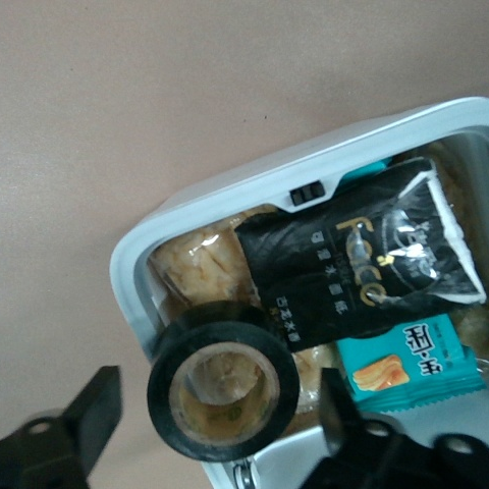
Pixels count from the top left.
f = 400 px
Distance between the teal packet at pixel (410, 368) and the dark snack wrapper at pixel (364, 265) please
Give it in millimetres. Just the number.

58

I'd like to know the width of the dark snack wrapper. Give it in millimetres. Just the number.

72

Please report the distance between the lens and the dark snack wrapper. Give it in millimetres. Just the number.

138

